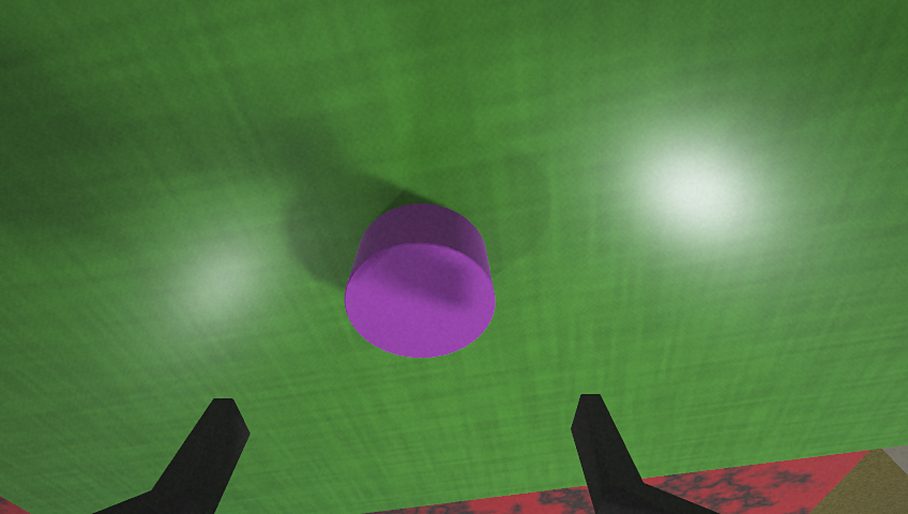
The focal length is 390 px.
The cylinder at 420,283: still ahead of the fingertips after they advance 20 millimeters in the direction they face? yes
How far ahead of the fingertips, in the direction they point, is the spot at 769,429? ~6.3 centimeters
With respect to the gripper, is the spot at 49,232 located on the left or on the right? left
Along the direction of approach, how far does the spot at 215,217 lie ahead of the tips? ~5.9 centimeters
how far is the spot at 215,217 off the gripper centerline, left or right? left: 7.0 centimeters
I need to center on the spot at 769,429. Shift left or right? right
